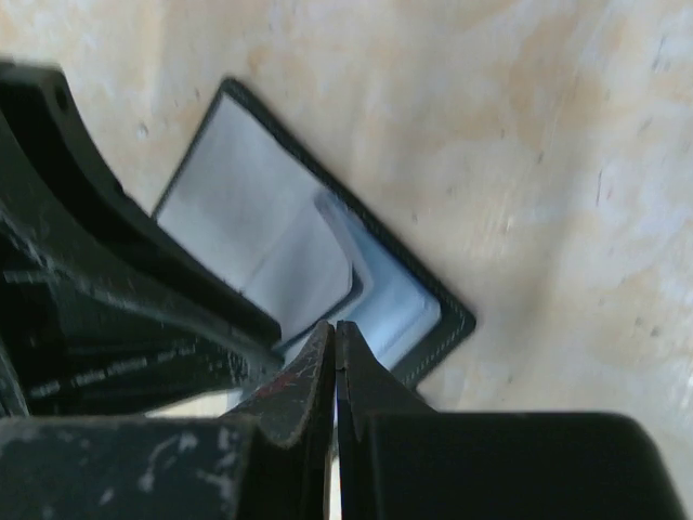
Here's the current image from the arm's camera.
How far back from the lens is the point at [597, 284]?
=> 15.7 cm.
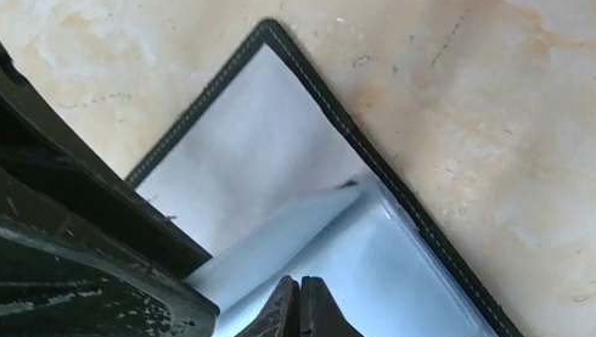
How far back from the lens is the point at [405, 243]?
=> 18.4 cm.
